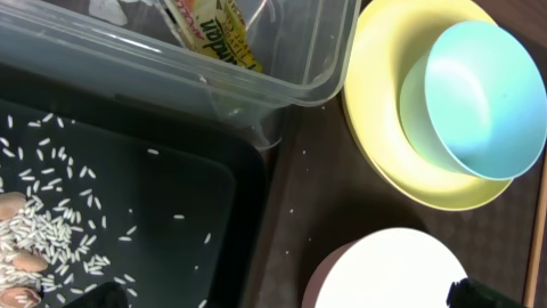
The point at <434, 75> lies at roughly 12.0 inches from the camera.
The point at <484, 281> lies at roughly 11.6 inches from the camera.
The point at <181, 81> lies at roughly 6.9 inches from the camera.
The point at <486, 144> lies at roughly 12.2 inches from the camera.
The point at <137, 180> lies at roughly 8.9 inches from the camera.
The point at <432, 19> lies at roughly 12.3 inches from the camera.
